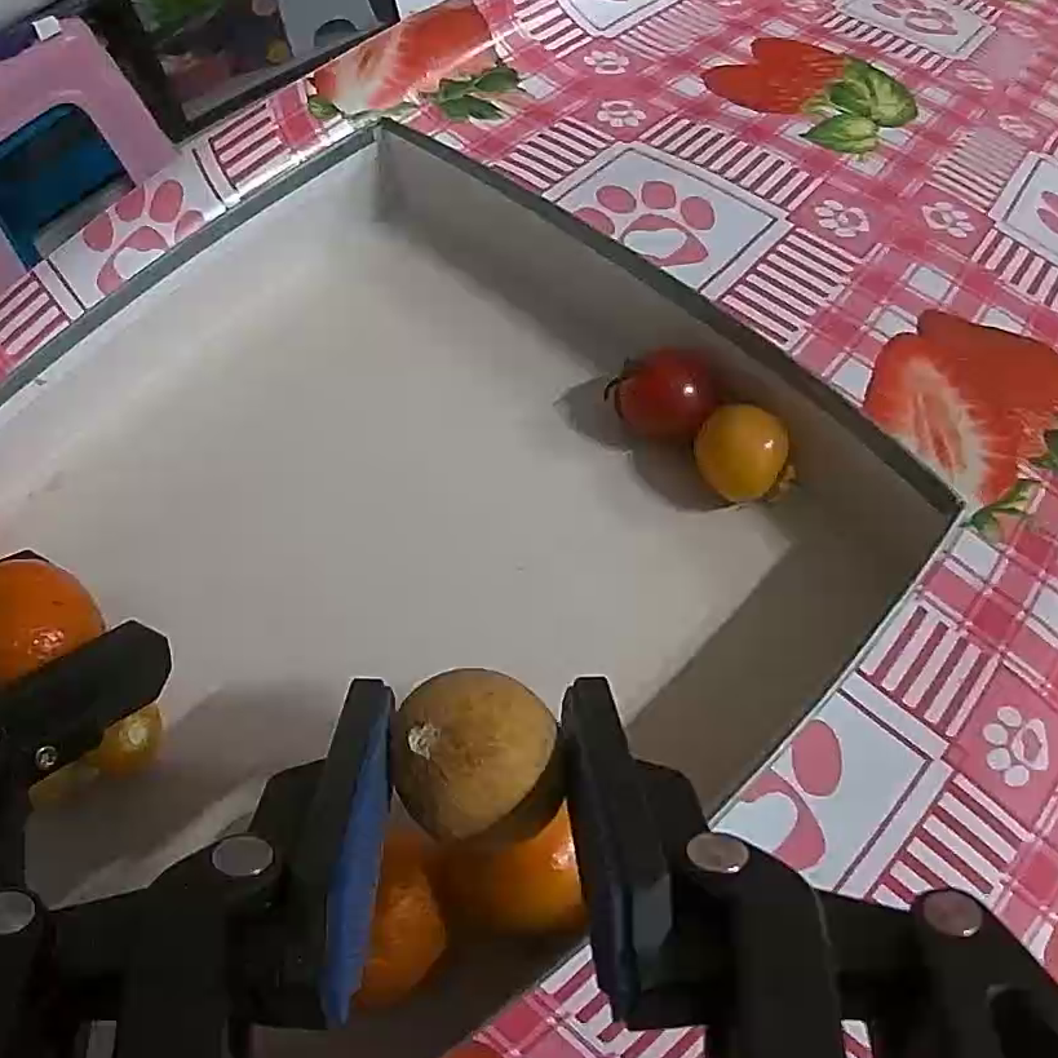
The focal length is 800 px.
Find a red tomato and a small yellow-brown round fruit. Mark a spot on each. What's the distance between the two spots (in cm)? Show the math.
Red tomato: pixel (662, 395), depth ~ 18.7 cm
Small yellow-brown round fruit: pixel (476, 739), depth ~ 10.1 cm
Difference in the image plane ~ 7.3 cm
Depth difference = 18.7 - 10.1 = 8.6 cm
Distance = sqrt(difference in the image plane**2 + depth difference**2) = sqrt(7.3**2 + 8.6**2) = 11.3 cm
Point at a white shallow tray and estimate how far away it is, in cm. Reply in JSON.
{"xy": [339, 454], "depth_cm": 21.7}
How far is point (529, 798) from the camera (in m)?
0.100
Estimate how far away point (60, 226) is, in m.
1.196
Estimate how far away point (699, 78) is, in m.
0.291
